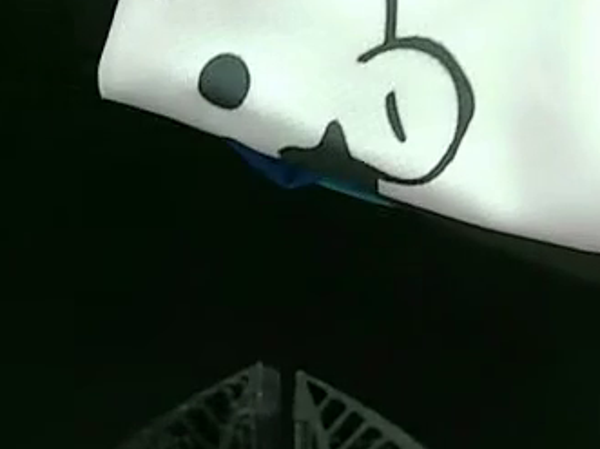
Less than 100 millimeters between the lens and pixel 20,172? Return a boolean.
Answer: false
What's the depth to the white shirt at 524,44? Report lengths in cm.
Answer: 15.6
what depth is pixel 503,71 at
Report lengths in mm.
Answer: 158
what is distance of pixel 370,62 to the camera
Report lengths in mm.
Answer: 160
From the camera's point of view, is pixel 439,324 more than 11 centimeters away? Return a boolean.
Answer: true
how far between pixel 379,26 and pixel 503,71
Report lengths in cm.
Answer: 2.5
